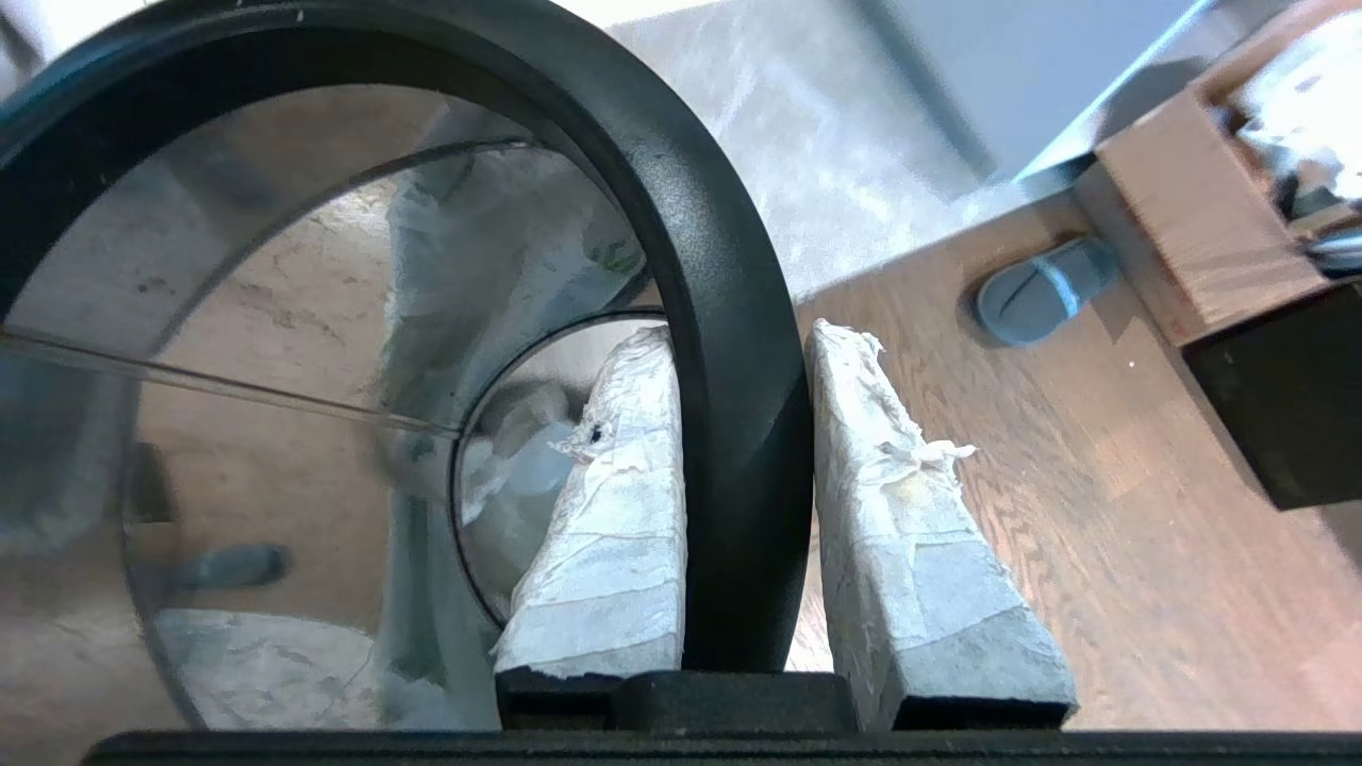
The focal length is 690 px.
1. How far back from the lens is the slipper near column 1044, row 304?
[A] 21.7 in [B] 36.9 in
[B]
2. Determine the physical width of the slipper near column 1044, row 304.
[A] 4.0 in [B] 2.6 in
[A]
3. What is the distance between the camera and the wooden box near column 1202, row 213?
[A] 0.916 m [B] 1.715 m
[A]
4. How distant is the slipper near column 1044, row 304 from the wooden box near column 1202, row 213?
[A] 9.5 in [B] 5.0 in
[A]
